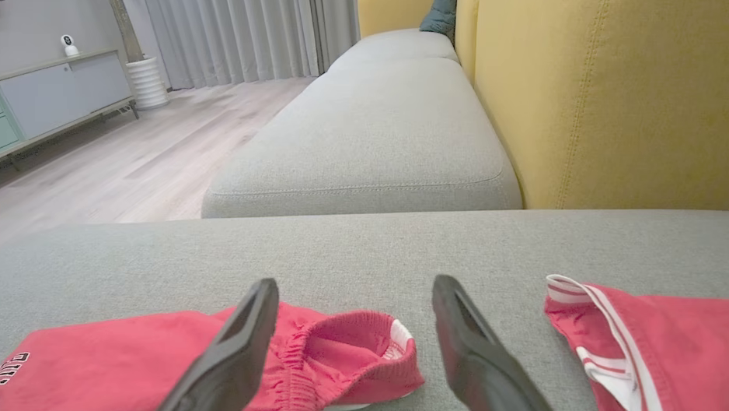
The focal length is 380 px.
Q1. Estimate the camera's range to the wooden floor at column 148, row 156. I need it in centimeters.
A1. 210.0cm

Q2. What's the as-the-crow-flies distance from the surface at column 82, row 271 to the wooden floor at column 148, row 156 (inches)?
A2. 76.3in

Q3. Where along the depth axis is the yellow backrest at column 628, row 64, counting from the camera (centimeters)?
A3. 45.4cm

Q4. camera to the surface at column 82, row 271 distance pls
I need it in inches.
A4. 16.0in

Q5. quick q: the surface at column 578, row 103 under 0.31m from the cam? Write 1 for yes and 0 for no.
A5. 0

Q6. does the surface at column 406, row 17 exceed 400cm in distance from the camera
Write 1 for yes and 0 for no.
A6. 0

